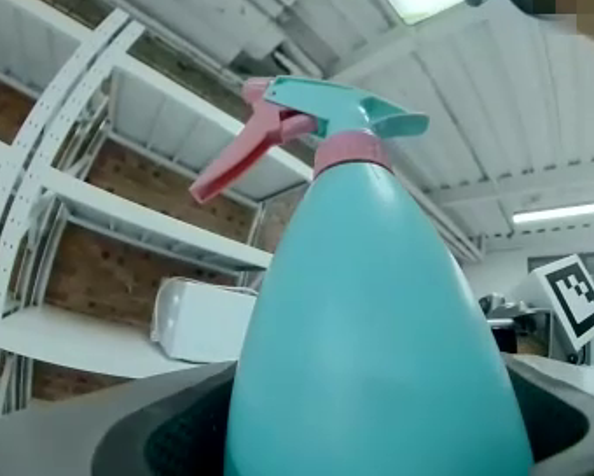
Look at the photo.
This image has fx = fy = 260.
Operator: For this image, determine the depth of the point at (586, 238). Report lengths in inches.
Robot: 92.1
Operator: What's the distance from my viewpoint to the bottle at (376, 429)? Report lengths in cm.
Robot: 5.2
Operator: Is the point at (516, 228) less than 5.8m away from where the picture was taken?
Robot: yes
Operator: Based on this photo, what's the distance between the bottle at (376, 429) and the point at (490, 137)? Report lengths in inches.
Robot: 100.8
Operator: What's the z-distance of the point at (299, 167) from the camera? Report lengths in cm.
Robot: 115.7
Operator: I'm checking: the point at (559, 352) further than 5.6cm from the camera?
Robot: yes
